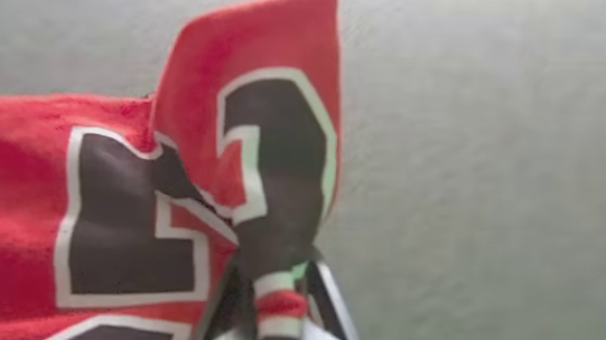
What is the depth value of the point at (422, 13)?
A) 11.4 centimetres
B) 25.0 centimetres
B)
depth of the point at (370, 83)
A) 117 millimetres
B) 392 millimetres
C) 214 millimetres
C)
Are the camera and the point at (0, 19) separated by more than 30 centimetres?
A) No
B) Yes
A)
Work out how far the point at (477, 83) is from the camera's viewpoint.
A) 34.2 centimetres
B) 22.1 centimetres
B)
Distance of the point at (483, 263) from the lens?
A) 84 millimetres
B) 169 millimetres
B)
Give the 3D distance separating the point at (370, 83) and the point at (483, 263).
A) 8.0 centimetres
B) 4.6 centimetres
A)
